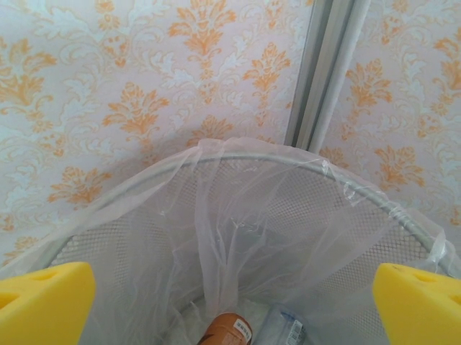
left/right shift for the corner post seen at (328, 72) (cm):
right: 10.2
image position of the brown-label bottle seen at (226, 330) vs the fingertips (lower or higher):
lower
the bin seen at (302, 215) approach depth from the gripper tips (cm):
14.2
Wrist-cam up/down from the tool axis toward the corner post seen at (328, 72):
up
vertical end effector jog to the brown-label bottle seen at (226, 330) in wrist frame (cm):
down: 24.8
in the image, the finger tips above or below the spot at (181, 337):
above
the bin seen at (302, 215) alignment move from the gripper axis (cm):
right: 6.2; down: 7.5
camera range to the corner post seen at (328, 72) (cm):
30.4
